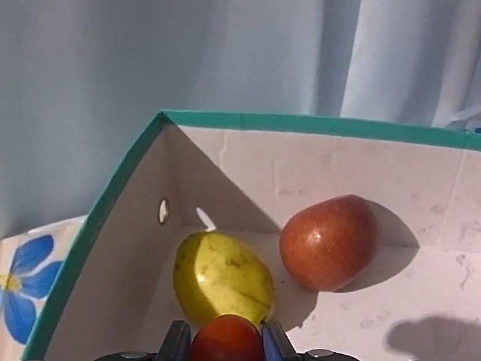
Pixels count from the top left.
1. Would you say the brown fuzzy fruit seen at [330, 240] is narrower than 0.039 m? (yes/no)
no
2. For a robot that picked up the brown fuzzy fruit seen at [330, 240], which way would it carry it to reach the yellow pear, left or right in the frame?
left
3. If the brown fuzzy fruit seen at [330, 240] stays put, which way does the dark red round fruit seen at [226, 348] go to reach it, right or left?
right
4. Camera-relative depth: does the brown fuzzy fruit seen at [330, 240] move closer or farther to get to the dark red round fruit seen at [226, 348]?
closer
